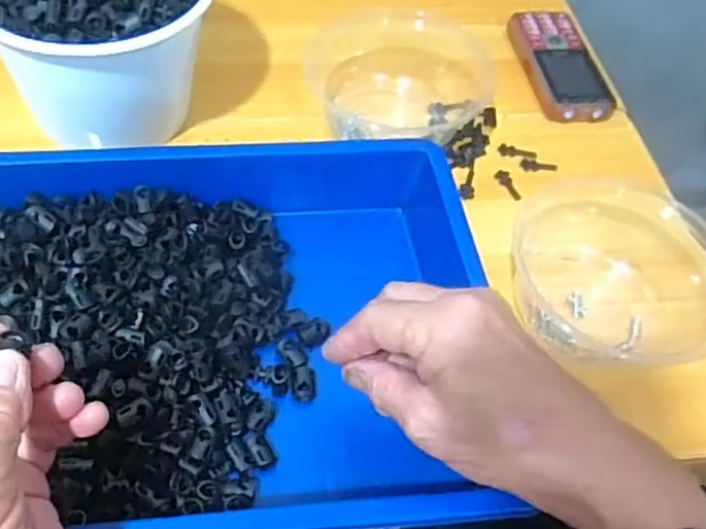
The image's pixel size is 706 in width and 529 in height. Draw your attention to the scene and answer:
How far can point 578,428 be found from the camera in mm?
272

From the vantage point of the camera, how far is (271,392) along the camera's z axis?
0.383 metres

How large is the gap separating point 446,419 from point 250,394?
0.457ft

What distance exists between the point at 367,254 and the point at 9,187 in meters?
0.255

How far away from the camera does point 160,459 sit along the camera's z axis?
0.326m

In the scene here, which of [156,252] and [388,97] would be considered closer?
[156,252]

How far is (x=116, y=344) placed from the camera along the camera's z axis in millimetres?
349

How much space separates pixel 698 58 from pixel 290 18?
68.0 centimetres

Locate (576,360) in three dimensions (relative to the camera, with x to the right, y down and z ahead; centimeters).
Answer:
(14.2, 6.4, 43.5)

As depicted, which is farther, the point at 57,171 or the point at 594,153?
the point at 594,153

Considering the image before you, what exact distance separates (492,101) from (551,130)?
55mm

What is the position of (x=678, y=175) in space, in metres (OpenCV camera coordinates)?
(0.544, -0.147, 1.188)

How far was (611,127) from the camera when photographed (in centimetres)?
58.4

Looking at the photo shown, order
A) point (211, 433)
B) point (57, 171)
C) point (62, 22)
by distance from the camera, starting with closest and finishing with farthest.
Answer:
1. point (211, 433)
2. point (62, 22)
3. point (57, 171)

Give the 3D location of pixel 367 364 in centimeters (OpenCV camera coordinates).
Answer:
(0.6, 5.2, 33.2)

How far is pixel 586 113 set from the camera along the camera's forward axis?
1.897 ft

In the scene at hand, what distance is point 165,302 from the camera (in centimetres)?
37.8

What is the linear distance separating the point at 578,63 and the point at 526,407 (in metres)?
0.427

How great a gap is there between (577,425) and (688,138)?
1005 millimetres

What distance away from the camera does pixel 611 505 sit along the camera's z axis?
0.260 meters

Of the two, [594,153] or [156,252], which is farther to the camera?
[594,153]

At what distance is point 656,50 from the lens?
3.217ft

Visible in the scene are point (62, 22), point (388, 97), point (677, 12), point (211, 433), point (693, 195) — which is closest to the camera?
point (211, 433)
